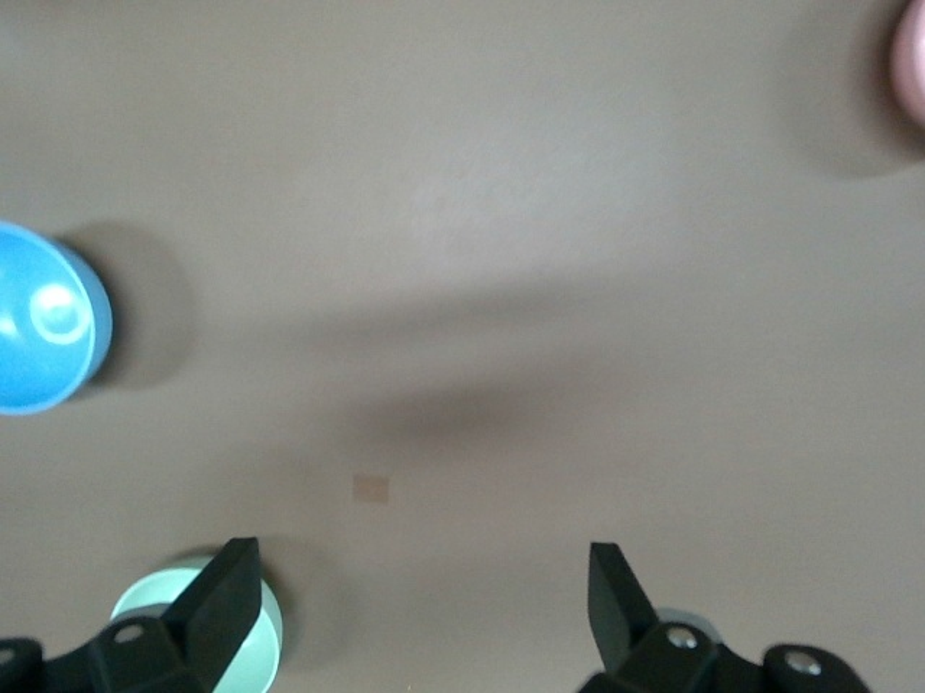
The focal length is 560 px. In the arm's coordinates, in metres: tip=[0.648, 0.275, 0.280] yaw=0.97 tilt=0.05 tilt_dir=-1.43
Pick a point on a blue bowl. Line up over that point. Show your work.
Blue bowl: pixel (55, 311)
Where the gripper would land: (462, 369)
Gap right in the image ≈ -0.321 m
Gap up in the image ≈ 0.051 m
Image right, in the arm's axes = (cos(yaw), sin(yaw)) = (cos(0.97), sin(0.97)) = (0.565, 0.825)
Image up, in the arm's axes = (-sin(yaw), cos(yaw)) = (-0.825, 0.565)
Move = gap right × image right + gap up × image up = -0.321 × (0.565, 0.825) + 0.051 × (-0.825, 0.565) = (-0.223, -0.236) m
Target = tip + move = (0.648, 0.275) + (-0.223, -0.236) = (0.425, 0.039) m
Length of the move = √((-0.223)² + (-0.236)²) = 0.325 m
Lined up already (within 0.02 m)? 0.325 ≥ 0.02, so no
